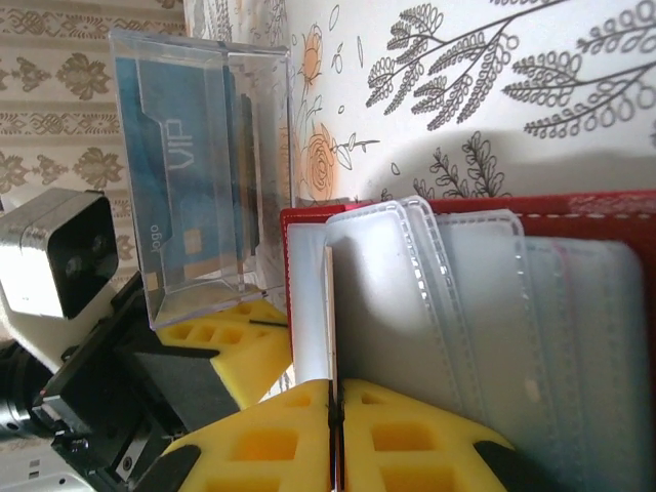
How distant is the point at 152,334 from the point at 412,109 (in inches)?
5.85

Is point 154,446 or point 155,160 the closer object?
point 155,160

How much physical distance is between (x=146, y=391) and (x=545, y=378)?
0.564 ft

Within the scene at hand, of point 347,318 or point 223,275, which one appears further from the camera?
point 223,275

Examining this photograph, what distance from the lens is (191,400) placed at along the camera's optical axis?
0.577 feet

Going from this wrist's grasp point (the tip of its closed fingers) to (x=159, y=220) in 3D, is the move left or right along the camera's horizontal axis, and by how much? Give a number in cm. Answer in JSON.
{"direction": "left", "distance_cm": 7.2}

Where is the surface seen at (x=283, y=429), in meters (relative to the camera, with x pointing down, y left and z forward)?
(0.032, 0.008, 0.070)

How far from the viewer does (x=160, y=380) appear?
17.2cm

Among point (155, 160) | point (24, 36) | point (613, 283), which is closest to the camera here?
point (613, 283)

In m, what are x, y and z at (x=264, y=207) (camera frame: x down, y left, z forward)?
(-0.020, 0.034, 0.209)

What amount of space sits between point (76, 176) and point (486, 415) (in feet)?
2.441

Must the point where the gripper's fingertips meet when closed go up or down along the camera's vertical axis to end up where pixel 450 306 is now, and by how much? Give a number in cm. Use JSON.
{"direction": "up", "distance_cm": 2.5}

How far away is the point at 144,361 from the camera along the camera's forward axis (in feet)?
0.548

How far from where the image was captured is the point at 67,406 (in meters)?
0.154

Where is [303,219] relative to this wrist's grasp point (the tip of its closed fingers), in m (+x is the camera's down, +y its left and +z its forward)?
(-0.044, 0.010, 0.033)

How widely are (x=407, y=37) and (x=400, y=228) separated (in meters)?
0.045

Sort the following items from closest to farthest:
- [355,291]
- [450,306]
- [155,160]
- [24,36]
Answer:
[450,306] < [355,291] < [155,160] < [24,36]

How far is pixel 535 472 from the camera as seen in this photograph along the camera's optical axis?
6.1cm

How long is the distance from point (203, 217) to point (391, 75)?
11.5 cm

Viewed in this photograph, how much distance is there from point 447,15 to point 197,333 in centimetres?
15.5

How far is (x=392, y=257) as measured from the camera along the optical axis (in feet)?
0.252

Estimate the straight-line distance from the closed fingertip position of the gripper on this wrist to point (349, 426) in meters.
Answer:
0.026

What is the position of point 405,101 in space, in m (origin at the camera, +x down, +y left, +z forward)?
(-0.033, -0.017, 0.092)

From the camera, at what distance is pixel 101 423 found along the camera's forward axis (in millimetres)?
167

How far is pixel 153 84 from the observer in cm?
15.3

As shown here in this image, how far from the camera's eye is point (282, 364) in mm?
185

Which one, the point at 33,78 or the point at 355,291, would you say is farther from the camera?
the point at 33,78
